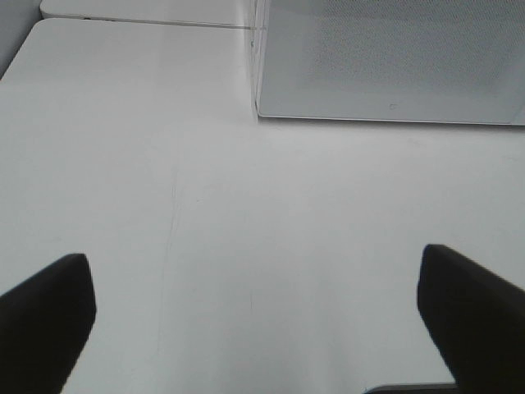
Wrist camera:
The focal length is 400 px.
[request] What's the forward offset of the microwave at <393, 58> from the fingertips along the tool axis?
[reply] 39.4 centimeters
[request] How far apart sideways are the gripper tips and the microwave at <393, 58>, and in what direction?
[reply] 16.1 centimeters right
